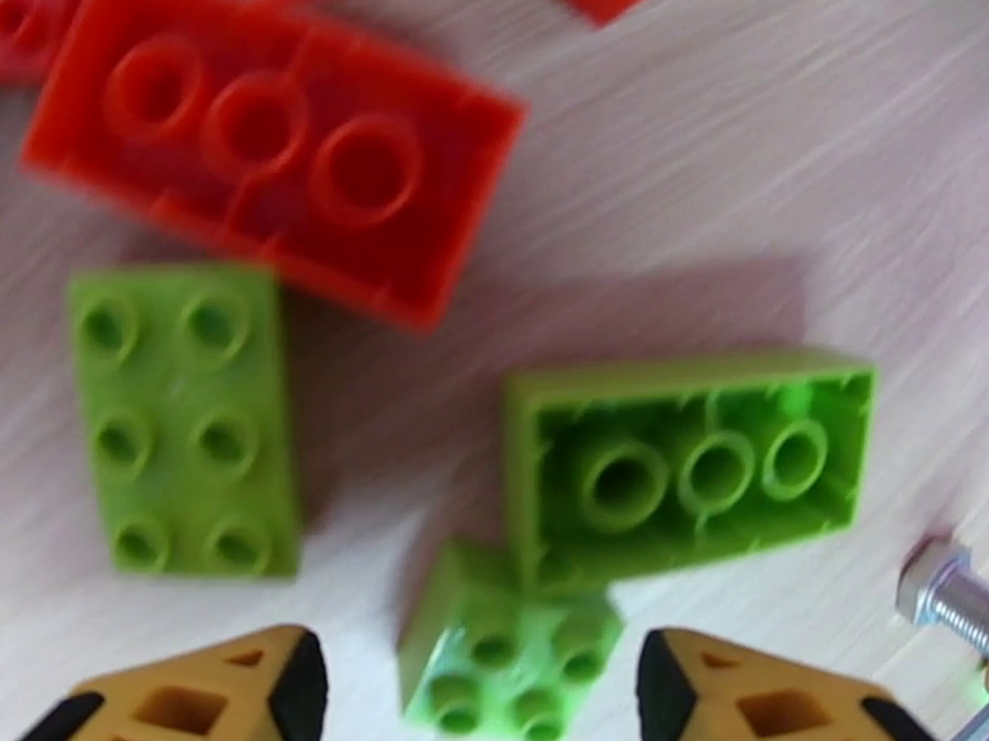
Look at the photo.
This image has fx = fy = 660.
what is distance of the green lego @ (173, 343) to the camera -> The depth is 3.2in.
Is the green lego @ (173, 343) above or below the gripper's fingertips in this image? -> The green lego @ (173, 343) appears above the gripper's fingertips in the image.
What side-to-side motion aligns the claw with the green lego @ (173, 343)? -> My estimate is 1.7in to the left.
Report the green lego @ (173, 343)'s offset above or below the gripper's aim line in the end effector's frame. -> Roughly 1.8in up.
